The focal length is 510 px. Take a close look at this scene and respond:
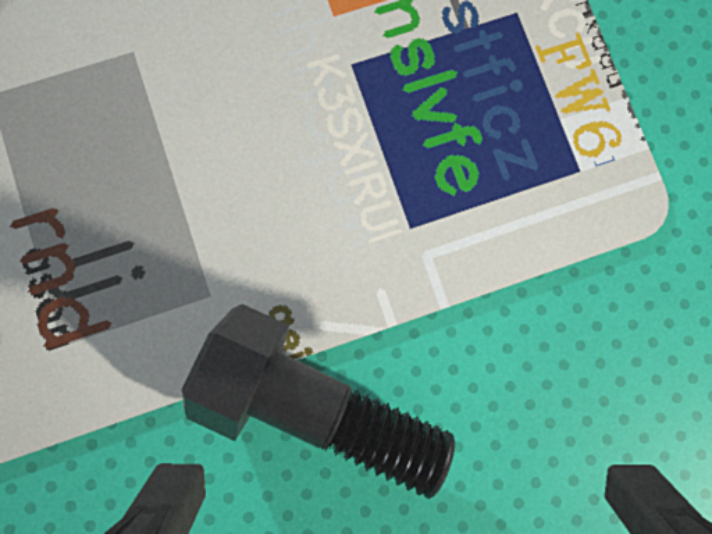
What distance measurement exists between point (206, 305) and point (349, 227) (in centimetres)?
5.3

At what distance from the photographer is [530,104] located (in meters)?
0.175

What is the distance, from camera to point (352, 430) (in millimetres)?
138

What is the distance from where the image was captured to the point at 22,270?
0.164m

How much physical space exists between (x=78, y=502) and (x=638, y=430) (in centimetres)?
18.0

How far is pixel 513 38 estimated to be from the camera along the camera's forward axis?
177mm

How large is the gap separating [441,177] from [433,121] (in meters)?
0.020

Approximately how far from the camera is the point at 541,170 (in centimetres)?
17.2

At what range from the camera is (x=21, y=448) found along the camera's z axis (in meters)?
0.157

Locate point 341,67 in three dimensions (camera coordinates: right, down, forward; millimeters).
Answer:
(-5, -68, 174)

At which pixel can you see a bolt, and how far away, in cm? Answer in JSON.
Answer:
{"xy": [308, 403], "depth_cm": 13.7}

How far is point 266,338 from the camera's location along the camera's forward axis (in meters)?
0.139

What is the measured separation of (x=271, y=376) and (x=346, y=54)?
11.1cm

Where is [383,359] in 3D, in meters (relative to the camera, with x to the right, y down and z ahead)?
(0.009, 0.030, 0.166)

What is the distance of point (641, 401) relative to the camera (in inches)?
6.57
